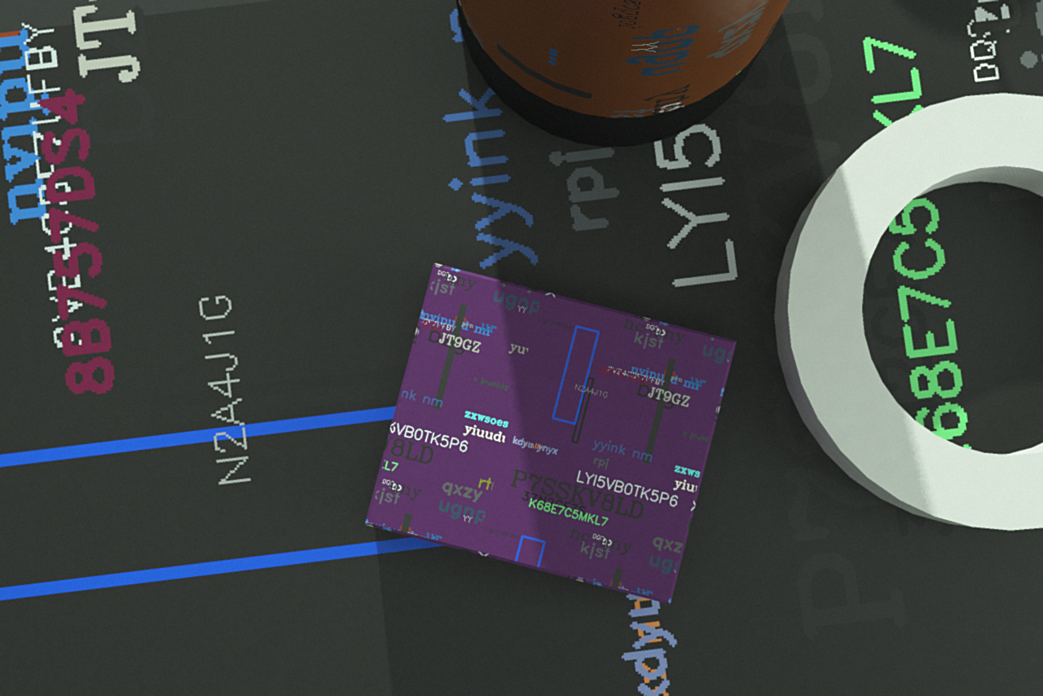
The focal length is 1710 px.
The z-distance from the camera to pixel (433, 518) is 44 cm.
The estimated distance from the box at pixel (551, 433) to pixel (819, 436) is 8 cm.
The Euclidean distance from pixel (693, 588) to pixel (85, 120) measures 21 cm.
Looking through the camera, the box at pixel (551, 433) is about 44 cm away.
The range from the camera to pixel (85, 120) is 47 cm.
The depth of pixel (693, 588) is 47 cm.
